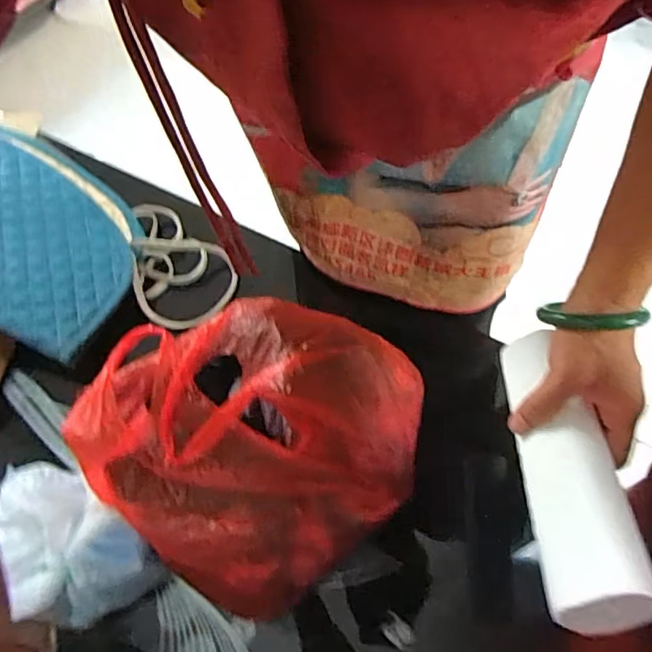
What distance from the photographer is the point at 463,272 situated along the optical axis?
613mm

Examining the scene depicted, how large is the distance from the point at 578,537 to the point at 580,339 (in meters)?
0.125

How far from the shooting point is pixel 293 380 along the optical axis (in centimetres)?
48.8

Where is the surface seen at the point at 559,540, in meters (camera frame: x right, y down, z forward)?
(0.147, 0.134, 0.345)

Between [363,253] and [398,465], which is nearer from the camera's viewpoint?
[398,465]

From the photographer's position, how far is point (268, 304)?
55.0 centimetres

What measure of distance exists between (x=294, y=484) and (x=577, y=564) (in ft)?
0.884

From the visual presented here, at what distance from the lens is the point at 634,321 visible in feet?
1.210

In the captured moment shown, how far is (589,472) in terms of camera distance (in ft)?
1.167

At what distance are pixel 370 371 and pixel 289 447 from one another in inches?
4.10

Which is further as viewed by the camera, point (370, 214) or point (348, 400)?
point (370, 214)

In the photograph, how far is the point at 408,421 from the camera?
1.783 feet

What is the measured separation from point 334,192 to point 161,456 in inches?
12.83

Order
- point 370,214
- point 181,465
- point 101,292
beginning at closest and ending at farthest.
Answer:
point 181,465 → point 370,214 → point 101,292

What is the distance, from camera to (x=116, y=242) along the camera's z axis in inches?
29.20

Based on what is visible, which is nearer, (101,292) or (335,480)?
(335,480)

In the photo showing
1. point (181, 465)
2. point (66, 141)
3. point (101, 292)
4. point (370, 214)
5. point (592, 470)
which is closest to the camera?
point (592, 470)

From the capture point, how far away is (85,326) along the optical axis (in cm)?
68.2

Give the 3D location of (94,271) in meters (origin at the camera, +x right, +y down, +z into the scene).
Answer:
(-0.293, -0.070, 0.714)

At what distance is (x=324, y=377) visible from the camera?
0.495m

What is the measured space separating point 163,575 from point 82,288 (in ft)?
1.133

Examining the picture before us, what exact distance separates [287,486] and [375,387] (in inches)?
4.88

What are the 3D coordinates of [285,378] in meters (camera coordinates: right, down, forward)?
(-0.034, 0.045, 0.490)
